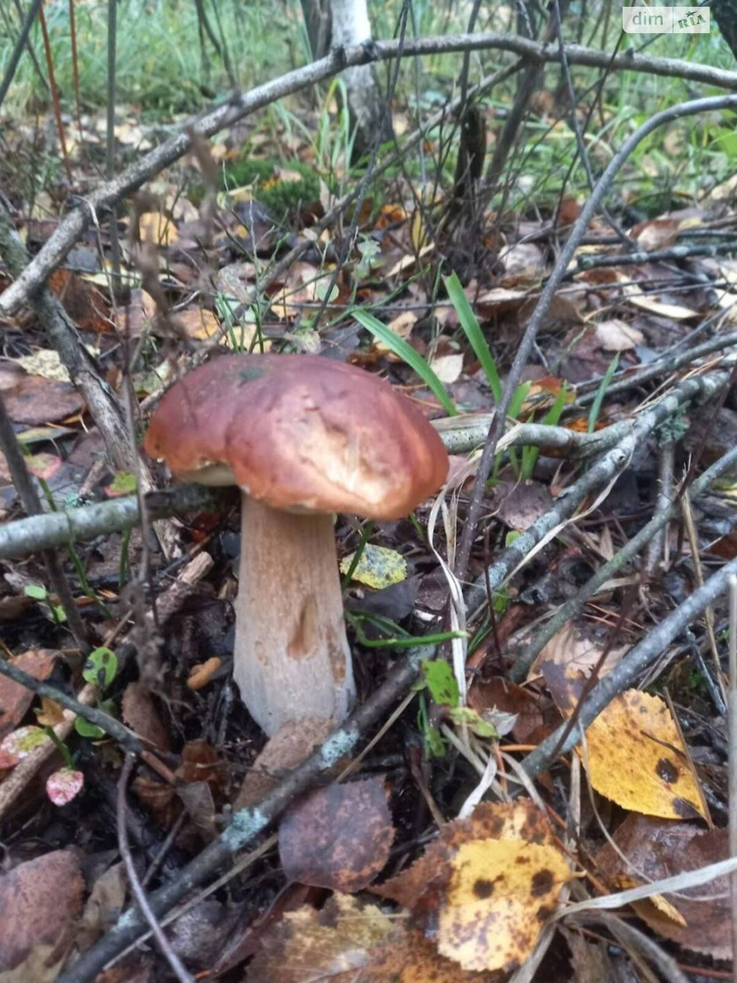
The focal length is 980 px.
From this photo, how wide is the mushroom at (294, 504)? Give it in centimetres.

The mushroom at (294, 504) is roughly 11.3cm across.

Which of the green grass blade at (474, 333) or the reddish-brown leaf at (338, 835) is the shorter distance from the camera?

The green grass blade at (474, 333) and the reddish-brown leaf at (338, 835) differ in depth, and the closer of them is the reddish-brown leaf.

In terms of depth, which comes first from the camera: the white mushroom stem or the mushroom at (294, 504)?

Of the white mushroom stem and the mushroom at (294, 504), nearest the camera position is the mushroom.

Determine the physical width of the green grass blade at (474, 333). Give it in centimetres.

Width-wise, the green grass blade at (474, 333) comes in at 0.8cm.

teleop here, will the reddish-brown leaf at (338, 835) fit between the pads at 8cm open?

yes

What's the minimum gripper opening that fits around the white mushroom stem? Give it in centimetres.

To fit around the white mushroom stem, the fingers should spread 3.8cm.

